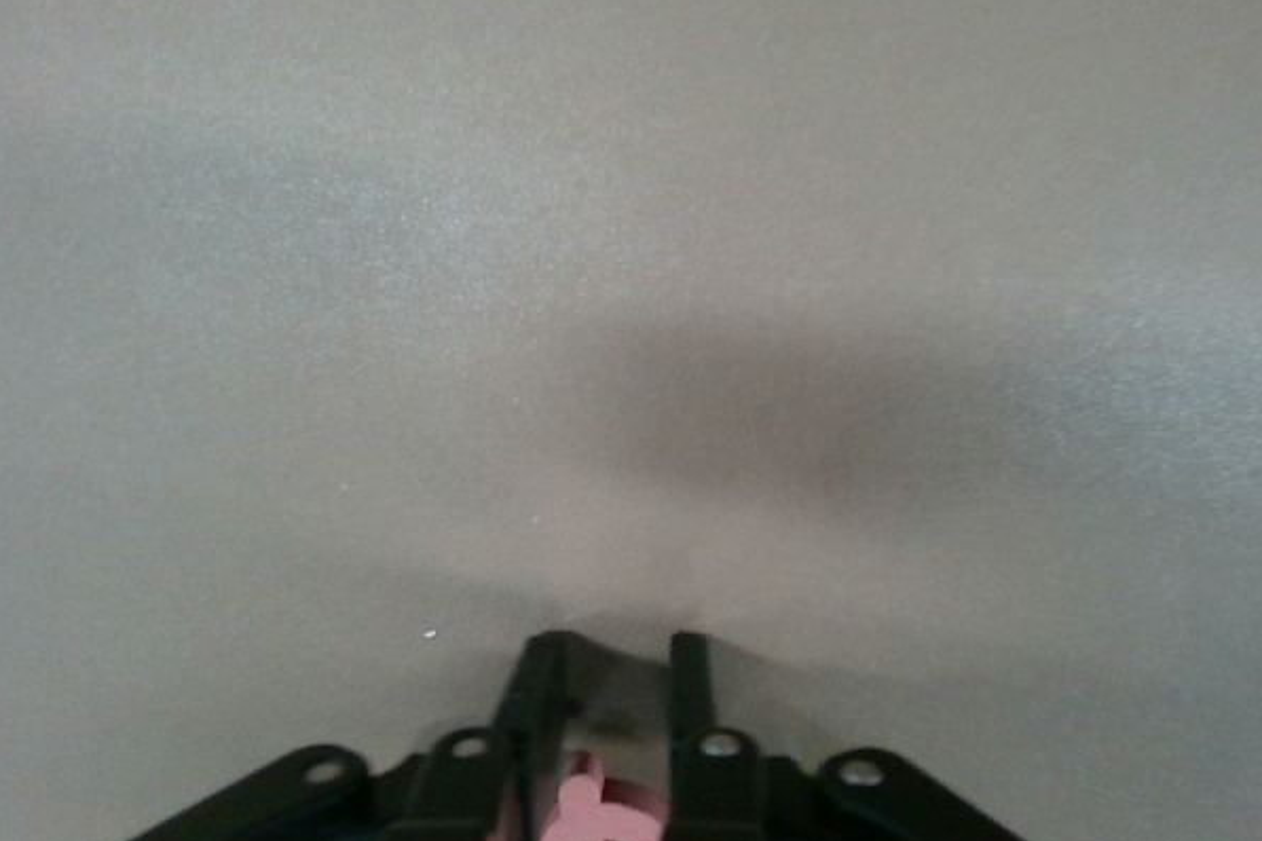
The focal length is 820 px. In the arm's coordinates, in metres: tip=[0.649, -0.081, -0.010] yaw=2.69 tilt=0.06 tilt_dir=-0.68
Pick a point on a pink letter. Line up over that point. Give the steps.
Pink letter: pixel (597, 837)
Going straight down, the gripper lands at: (610, 715)
Error right in the image ~ -0.001 m
Error up in the image ~ -0.019 m
Image right, in the arm's axes = (cos(yaw), sin(yaw)) = (cos(2.69), sin(2.69)) = (-0.900, 0.436)
Image up, in the arm's axes = (-sin(yaw), cos(yaw)) = (-0.436, -0.900)
Move = error right * image right + error up * image up = -0.001 * (-0.900, 0.436) + (-0.019) * (-0.436, -0.900) = (0.009, 0.017) m
Target = tip + move = (0.649, -0.081) + (0.009, 0.017) = (0.658, -0.064) m
Distance to move = sqrt(0.009**2 + 0.017**2) = 0.019 m
Lined up before moving (within 0.02 m)? 0.019 < 0.02, so yes
